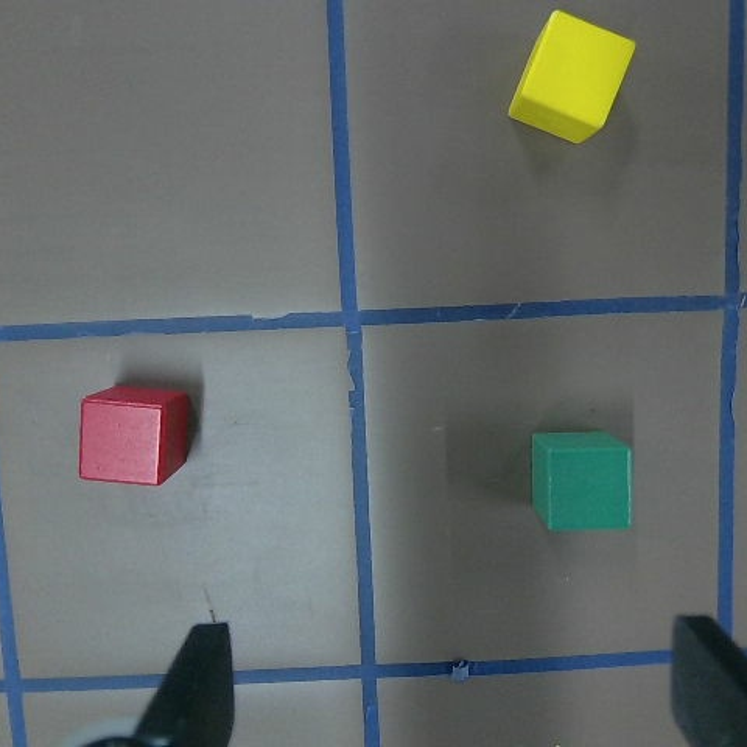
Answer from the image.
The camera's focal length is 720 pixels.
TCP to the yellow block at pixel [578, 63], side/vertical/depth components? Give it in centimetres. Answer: right: 8.8, up: 20.1 and forward: 26.0
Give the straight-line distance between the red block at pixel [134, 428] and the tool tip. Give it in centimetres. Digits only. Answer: 30.4
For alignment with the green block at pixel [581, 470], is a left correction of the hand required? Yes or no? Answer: No
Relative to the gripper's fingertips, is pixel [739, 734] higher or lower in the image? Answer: Lower
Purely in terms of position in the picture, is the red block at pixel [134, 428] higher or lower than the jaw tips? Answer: Higher
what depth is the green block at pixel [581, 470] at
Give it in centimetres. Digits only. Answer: 42.3
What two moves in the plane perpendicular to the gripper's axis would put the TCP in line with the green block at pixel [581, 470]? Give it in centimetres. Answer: right: 9.8 and down: 2.8
